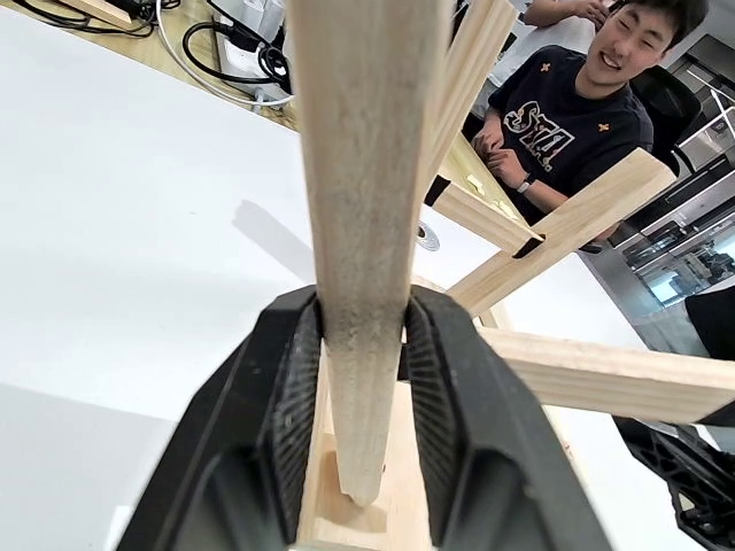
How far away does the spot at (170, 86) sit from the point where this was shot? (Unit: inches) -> 14.4 inches
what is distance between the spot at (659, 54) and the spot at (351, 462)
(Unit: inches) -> 46.8 inches
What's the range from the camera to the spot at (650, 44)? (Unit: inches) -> 32.5 inches
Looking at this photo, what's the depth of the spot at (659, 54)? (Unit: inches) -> 33.0 inches
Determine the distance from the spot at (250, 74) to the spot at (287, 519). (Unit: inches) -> 20.1 inches
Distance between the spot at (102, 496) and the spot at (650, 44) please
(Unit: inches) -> 49.1 inches
